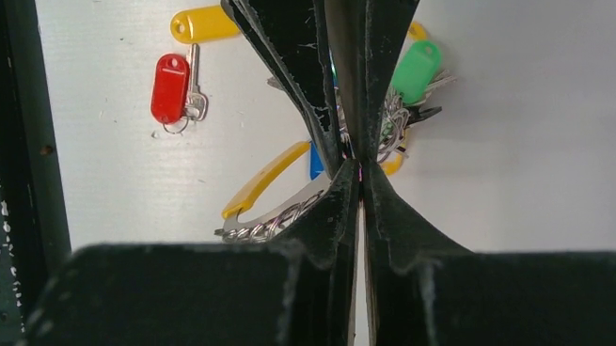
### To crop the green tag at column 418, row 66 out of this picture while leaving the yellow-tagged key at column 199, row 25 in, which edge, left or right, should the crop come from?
right

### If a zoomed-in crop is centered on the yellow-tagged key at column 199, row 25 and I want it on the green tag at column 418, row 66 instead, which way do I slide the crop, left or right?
right

